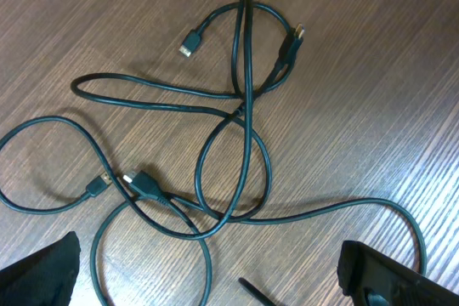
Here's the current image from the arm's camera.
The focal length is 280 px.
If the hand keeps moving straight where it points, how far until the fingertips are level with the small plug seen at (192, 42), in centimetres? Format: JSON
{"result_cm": 25.0}
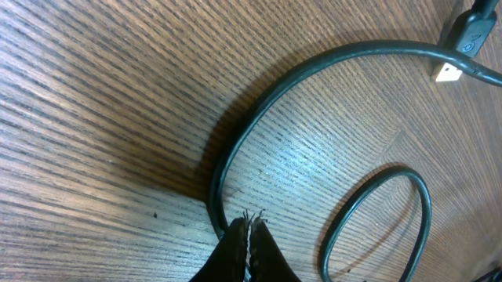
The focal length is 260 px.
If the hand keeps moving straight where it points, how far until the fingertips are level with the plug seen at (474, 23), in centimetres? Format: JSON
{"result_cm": 5.5}
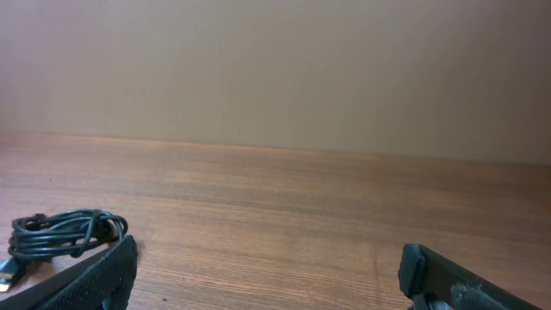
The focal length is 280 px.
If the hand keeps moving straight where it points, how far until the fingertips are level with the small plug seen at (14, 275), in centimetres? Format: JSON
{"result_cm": 14.9}
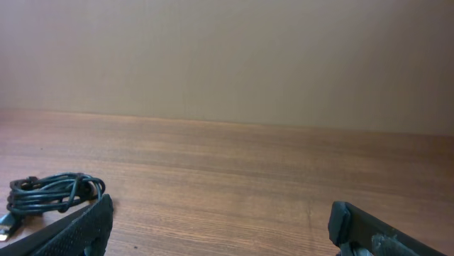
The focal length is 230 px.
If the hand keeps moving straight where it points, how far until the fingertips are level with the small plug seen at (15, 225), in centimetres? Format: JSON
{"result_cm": 15.3}
